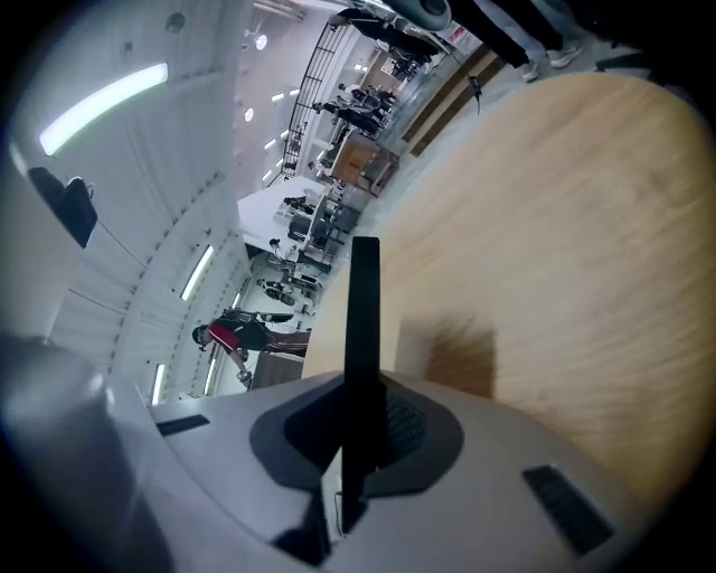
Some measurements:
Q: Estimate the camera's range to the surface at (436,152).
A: 1.11 m
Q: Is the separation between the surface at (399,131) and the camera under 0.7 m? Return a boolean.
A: False
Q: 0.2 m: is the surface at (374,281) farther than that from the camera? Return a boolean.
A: False
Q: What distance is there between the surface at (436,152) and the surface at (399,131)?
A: 0.89 m
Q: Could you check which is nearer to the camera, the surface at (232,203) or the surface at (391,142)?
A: The surface at (391,142)
